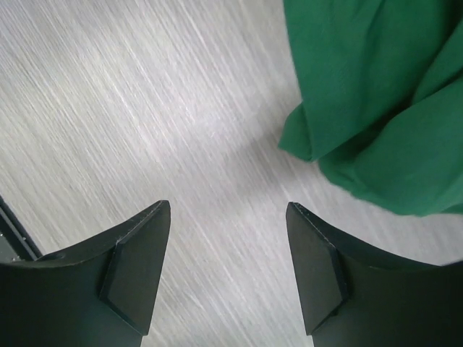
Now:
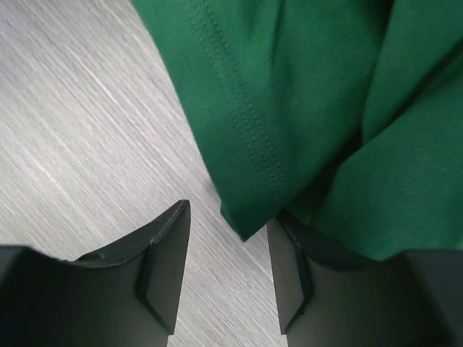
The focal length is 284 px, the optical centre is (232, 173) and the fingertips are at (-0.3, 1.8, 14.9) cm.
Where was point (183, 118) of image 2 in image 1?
[260, 71]
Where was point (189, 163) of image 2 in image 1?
[255, 109]
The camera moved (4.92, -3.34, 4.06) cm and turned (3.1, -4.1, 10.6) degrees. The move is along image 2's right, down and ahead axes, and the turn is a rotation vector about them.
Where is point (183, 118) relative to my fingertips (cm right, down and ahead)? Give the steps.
Same point in image 1: (260, 71)
Lens distortion: small
Without the rotation = (260, 71) rotated by (-3.1, 4.1, -10.6) degrees = (262, 82)
Shift in x = 262 - 183 = 79 px
Pixels from centre = 262 - 232 = 30 px
Depth = (focal length × move right - pixels from centre × move ahead) / shift = (284 × 4.92 - 30 × 4.06) / 79 = (1397.28 - 121.8) / 79 = 1275.48 / 79 = 16.1 cm
Right of the camera = (x - centre x) × depth / focal length = (183 - 232) × 16.1 / 284 = -2.8 cm
Down from the camera = (y - centre y) × depth / focal length = (118 - 173) × 16.1 / 284 = -3.1 cm
From the fingertips = (right, down, depth) - fingertips = (-2.8, -3.1, 16.1) - (-0.3, 1.8, 14.9) = (-2.5, -4.9, 1.2) cm
Between the fingers? no
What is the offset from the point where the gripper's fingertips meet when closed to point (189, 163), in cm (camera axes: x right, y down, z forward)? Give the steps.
Same point in image 1: (255, 109)
Lens distortion: small
Without the rotation = (255, 109) rotated by (-3.1, 4.1, -10.6) degrees = (264, 120)
Shift in x = 264 - 189 = 75 px
Pixels from centre = 264 - 232 = 32 px
Depth = (focal length × move right - pixels from centre × move ahead) / shift = (284 × 4.92 - 32 × 4.06) / 75 = (1397.28 - 129.92) / 75 = 1267.36 / 75 = 16.9 cm
Right of the camera = (x - centre x) × depth / focal length = (189 - 232) × 16.9 / 284 = -2.6 cm
Down from the camera = (y - centre y) × depth / focal length = (163 - 173) × 16.9 / 284 = -0.6 cm
From the fingertips = (right, down, depth) - fingertips = (-2.6, -0.6, 16.9) - (-0.3, 1.8, 14.9) = (-2.3, -2.4, 2.0) cm
Between the fingers? no
